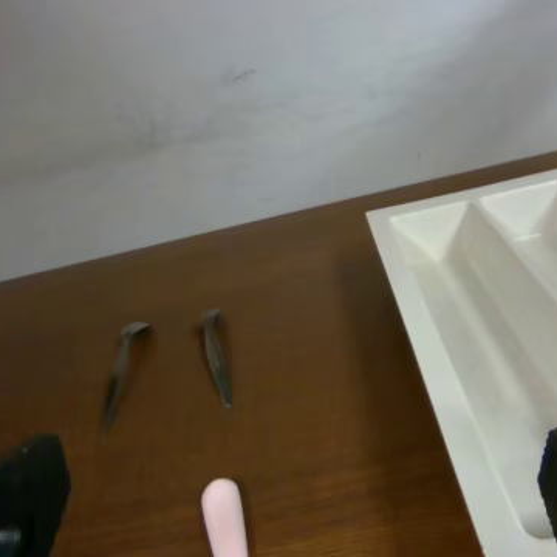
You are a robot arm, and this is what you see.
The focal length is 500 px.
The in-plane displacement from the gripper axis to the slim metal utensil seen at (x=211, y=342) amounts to 3 in left and 6 in down.
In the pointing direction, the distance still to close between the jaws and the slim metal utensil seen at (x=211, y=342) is 11 in.
